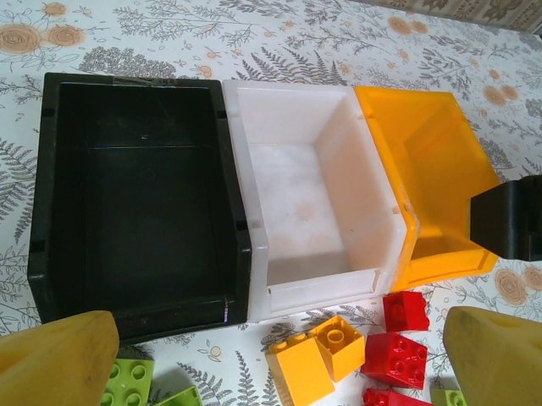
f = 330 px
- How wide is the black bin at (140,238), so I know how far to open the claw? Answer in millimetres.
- Maybe 121 mm.
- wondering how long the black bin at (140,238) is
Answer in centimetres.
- It's about 18.2 cm long.
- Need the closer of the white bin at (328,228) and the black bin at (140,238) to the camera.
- The black bin is the nearer one.
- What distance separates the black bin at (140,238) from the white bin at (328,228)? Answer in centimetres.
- Looks like 16.9 cm.
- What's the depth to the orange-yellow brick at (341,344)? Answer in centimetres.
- 25.4 cm or so.
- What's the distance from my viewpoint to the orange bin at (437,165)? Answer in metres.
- Approximately 0.362 m.
